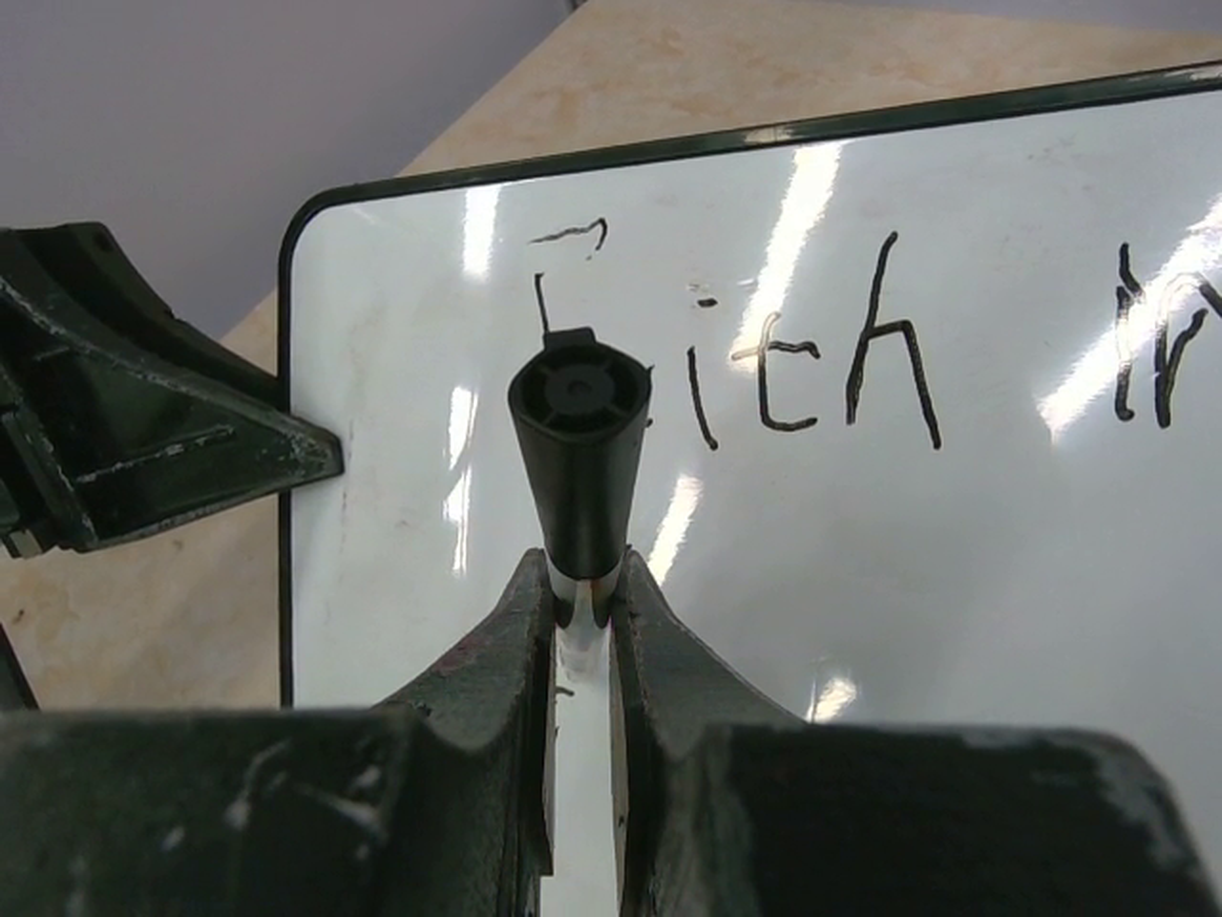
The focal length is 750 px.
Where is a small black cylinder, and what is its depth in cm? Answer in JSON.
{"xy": [579, 400], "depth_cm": 7.5}
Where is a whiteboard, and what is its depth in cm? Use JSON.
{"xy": [978, 553], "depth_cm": 17.2}
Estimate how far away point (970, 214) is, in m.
0.173
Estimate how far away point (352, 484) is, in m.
0.252
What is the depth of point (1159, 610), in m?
0.156
